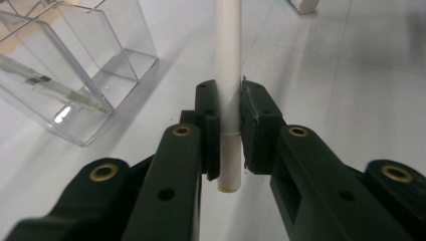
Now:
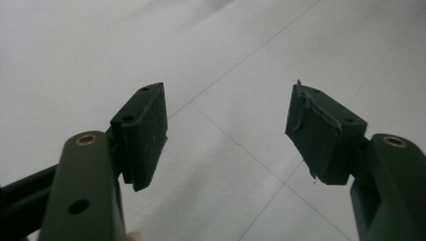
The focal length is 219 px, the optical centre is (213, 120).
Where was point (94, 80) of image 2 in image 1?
out of view
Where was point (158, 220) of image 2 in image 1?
out of view
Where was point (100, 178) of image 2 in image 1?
on the gripper
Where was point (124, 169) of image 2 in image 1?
on the gripper
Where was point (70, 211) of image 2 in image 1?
on the gripper
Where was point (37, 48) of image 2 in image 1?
out of view
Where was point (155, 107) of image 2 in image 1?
on the gripper
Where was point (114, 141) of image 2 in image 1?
on the gripper
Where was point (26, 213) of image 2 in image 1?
on the gripper
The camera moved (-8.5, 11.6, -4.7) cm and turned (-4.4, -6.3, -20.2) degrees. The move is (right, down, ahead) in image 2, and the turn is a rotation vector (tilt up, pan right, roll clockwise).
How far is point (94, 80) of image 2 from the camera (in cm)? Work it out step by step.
In image 1: out of view, so can't triangulate
Depth ≈ 18.6 cm
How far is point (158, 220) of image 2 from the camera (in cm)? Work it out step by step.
In image 1: out of view, so can't triangulate
Depth ≈ 13.0 cm
